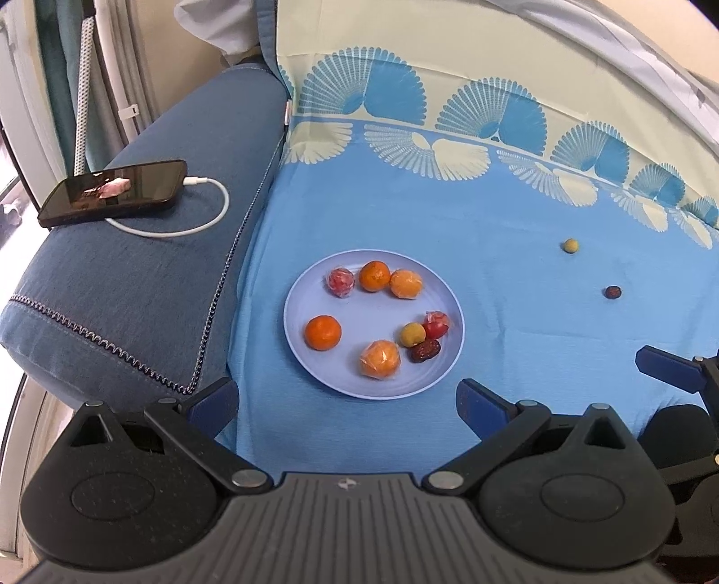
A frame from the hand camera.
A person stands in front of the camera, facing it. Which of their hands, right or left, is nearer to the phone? right
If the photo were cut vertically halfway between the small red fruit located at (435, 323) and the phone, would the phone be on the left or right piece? left
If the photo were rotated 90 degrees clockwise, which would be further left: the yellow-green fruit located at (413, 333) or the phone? the yellow-green fruit
